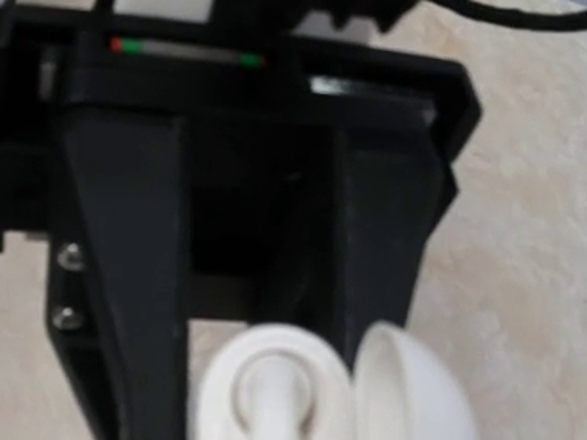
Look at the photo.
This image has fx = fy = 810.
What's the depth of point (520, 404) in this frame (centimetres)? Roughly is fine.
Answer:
The depth is 45 cm.
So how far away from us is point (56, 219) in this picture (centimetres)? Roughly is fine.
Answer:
I'd estimate 15 cm.
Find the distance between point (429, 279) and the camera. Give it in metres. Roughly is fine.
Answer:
About 0.48 m.
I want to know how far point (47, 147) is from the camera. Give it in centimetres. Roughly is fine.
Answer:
Its depth is about 15 cm.
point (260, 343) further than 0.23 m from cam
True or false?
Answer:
False
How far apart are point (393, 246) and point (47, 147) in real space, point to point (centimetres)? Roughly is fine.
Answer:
About 7 cm apart.
